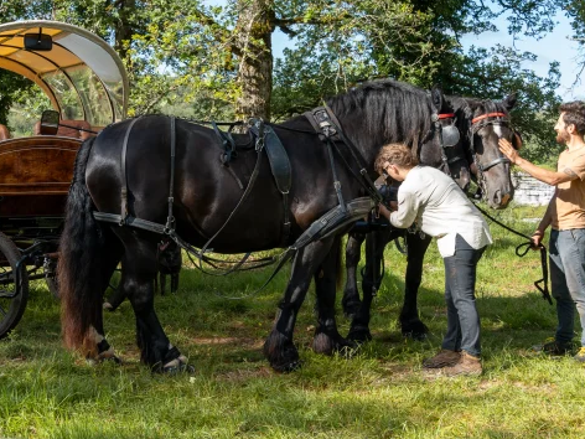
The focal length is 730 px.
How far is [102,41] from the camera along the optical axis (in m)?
6.65

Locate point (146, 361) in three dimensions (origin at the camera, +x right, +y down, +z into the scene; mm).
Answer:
(-986, 961, 4916)

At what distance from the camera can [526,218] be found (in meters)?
20.0

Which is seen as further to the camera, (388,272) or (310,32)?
(310,32)

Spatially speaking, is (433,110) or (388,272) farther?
(388,272)

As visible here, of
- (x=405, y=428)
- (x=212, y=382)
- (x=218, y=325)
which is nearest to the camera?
(x=405, y=428)

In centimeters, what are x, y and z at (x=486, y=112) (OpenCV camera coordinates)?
(145, -80, 549)

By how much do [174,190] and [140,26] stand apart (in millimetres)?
10048

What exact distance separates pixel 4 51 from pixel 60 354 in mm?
3796

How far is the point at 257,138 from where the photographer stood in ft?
16.1

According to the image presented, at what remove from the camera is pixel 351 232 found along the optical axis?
19.1 feet

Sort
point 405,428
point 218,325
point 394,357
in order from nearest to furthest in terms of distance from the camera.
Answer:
point 405,428 → point 394,357 → point 218,325

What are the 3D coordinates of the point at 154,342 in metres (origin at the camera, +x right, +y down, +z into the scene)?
(-0.93, 0.83, 4.89)

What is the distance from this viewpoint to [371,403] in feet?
13.7

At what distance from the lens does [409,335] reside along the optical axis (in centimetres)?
615

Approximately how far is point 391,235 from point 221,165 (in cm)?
222

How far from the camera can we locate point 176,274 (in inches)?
220

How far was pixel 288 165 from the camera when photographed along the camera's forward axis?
488 centimetres

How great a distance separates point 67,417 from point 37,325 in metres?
2.53

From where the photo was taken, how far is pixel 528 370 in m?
5.01

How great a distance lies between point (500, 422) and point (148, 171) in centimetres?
259

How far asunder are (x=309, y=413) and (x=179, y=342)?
220cm
